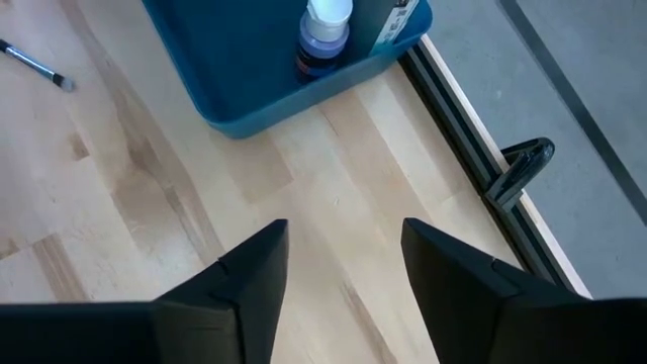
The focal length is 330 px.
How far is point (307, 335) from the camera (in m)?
0.257
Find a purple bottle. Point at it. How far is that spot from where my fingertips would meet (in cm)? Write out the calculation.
Where the fingertips would meet: at (353, 235), depth ≈ 10.9 cm
Purple bottle: at (325, 19), depth ≈ 19.4 cm
Forward = object depth − fingertip depth = 19.4 − 10.9 = 8.5 cm
Right of the fingertips ≈ -0.8 cm
Down from the fingertips ≈ -11.3 cm
Straight-line distance = √(forward² + right² + down²) = √(8.5² + (-0.8)² + (-11.3)²) = 14.2 cm
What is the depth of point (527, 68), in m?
1.329
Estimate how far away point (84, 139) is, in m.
0.258
